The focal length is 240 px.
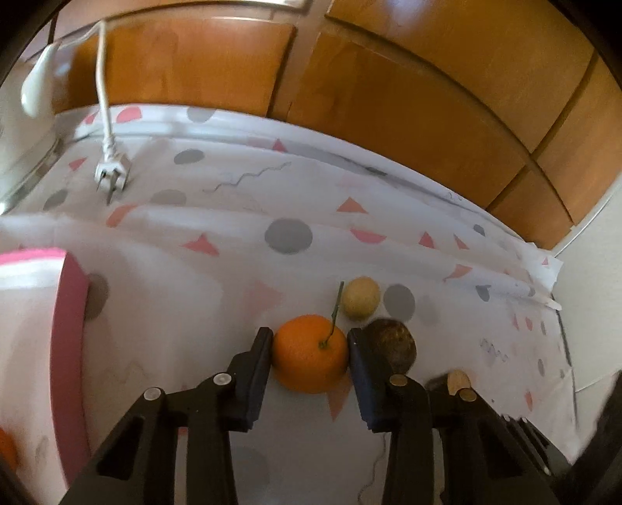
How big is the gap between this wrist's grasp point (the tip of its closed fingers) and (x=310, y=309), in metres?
0.020

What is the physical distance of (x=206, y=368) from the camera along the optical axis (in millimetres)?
105

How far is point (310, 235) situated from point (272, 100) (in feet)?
0.603

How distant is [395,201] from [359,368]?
0.207 meters

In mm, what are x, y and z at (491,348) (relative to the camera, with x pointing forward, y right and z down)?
(189, 195, 83)

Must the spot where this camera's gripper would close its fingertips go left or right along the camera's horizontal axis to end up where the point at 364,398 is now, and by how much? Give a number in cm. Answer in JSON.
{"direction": "right", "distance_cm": 2.1}

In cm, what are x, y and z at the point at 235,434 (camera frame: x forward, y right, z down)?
(9.3, -3.6, 8.0)

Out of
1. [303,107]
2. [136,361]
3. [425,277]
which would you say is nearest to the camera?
[136,361]

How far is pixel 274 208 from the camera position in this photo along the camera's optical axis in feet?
0.592

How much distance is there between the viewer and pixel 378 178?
261mm

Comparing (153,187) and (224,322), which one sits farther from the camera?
(153,187)

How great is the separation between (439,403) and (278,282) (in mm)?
112

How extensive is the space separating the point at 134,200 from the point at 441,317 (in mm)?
275

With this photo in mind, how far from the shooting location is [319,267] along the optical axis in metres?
0.164

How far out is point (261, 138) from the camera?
22.5 cm

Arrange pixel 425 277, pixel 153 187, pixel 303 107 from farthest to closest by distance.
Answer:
pixel 303 107 → pixel 425 277 → pixel 153 187

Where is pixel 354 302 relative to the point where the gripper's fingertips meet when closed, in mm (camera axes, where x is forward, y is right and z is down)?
(16, 29, -14)

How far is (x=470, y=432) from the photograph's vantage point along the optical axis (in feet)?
0.150

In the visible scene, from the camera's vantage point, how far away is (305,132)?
228mm

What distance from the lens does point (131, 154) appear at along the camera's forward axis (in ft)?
0.554

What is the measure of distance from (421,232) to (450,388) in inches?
6.51

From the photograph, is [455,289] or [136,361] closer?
[136,361]

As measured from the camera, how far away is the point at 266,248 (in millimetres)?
154

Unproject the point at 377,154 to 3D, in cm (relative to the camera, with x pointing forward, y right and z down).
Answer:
(27.1, 8.8, -14.9)

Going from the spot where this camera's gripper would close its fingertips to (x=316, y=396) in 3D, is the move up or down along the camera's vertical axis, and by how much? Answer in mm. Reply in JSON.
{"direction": "down", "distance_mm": 36}

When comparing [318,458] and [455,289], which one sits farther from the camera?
[455,289]

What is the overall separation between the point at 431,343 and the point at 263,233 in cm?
15.3
